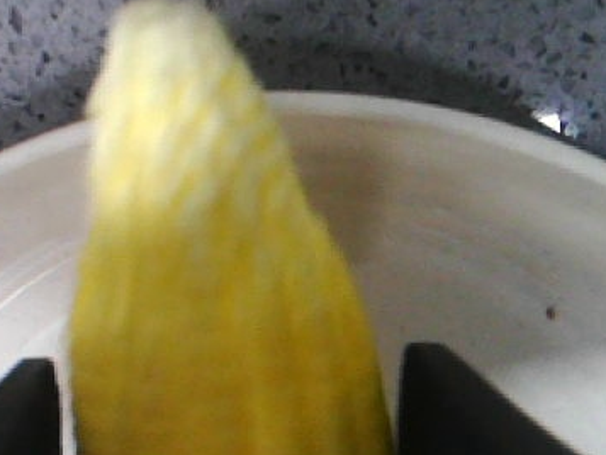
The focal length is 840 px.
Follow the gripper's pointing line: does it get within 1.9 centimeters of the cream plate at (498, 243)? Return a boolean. False
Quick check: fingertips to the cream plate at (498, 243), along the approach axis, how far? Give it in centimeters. Around 2.1 centimeters.
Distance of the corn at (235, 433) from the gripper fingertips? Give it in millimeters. Around 17 millimeters.
